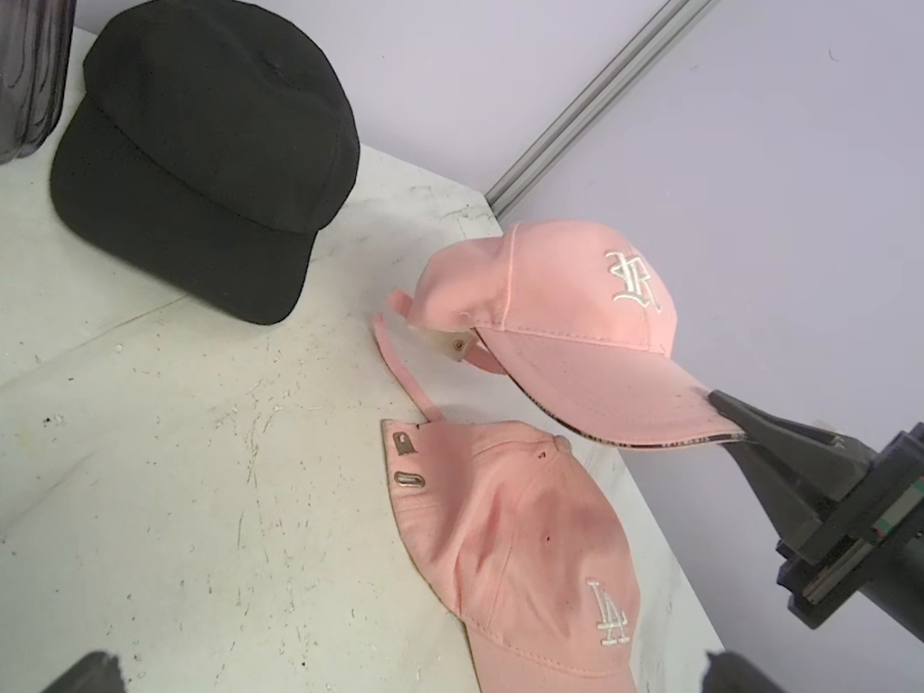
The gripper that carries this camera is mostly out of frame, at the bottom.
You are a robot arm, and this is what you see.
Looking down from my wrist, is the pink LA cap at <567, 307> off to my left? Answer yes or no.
No.

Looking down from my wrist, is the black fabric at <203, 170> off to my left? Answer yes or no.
Yes.

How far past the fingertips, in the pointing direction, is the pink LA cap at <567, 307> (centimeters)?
28.8

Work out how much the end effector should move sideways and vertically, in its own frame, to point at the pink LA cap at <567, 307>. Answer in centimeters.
right: 9.5, down: 5.6

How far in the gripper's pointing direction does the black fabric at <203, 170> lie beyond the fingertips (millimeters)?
346

